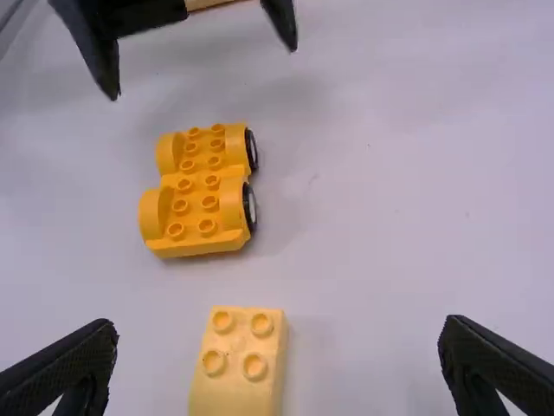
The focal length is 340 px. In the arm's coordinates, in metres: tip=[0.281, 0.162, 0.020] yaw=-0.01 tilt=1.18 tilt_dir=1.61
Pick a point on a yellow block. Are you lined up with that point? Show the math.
Yellow block: at (253, 342)
Spot straight below the gripper: (301, 393)
Offset right in the picture ~ -0.017 m
Offset up in the picture ~ 0.015 m
Picture right, in the arm's axes = (cos(yaw), sin(yaw)) = (cos(-0.01), sin(-0.01)) = (1.000, -0.010)
Picture up, in the arm's axes = (-sin(yaw), cos(yaw)) = (0.010, 1.000)
Move = offset right * picture right + offset up * picture up = -0.017 * (1.000, -0.010) + 0.015 * (0.010, 1.000) = (-0.017, 0.015) m
New position = tip + move = (0.281, 0.162) + (-0.017, 0.015) = (0.264, 0.177) m
Length of the move = sqrt((-0.017)**2 + 0.015**2) = 0.023 m
Lined up (within 0.02 m)? 0.023 >= 0.02, so no
